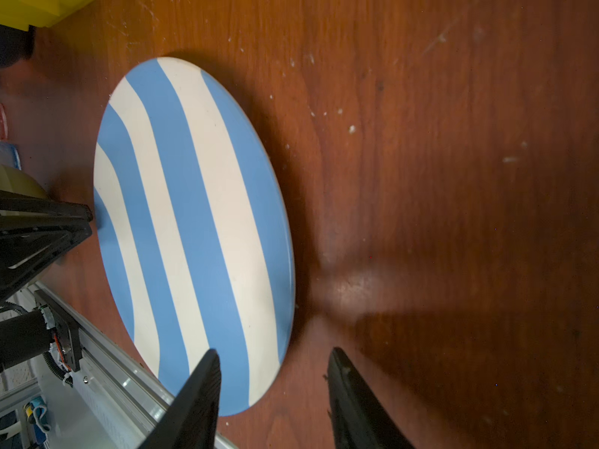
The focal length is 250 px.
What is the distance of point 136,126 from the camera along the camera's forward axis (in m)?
0.15

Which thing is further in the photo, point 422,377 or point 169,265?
point 169,265

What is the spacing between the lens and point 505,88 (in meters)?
0.07

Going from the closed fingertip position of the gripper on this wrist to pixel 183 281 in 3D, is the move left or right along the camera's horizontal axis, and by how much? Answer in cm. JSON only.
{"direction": "left", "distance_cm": 6.4}

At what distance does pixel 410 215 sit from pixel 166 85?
0.14 meters

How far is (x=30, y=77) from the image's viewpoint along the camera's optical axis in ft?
0.92

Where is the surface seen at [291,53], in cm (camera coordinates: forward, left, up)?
(10.0, 0.4, 6.4)

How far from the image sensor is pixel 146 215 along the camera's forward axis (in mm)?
168

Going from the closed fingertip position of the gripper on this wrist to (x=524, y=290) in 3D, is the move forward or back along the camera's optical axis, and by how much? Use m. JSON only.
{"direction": "back", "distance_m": 0.017}

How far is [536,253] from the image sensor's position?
75 millimetres

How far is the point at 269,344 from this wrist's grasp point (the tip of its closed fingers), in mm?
26

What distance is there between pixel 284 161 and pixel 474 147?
6.5 cm

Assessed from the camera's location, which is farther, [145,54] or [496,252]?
[145,54]

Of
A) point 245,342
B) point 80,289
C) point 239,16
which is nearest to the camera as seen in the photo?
point 239,16

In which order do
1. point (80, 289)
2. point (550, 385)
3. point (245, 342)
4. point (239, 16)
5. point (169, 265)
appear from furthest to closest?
point (80, 289)
point (169, 265)
point (245, 342)
point (239, 16)
point (550, 385)

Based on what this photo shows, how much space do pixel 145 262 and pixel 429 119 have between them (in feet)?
0.63

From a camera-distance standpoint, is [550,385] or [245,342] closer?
[550,385]

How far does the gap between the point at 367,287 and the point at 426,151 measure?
0.05 meters

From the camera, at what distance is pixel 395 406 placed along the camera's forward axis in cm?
10.2

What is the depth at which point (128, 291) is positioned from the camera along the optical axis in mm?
200

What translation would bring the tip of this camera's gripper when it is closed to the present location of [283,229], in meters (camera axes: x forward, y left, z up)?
(0.008, -0.004, 0.046)

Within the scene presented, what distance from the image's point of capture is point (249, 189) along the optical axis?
0.11 m

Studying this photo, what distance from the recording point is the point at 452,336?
0.09 meters

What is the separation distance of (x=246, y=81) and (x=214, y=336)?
13.2 centimetres

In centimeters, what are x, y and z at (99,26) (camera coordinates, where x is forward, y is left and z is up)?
(17.4, 15.3, 14.3)

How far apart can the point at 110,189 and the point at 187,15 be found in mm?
135

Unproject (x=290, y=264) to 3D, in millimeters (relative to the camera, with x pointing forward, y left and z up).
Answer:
(104, 5, -15)
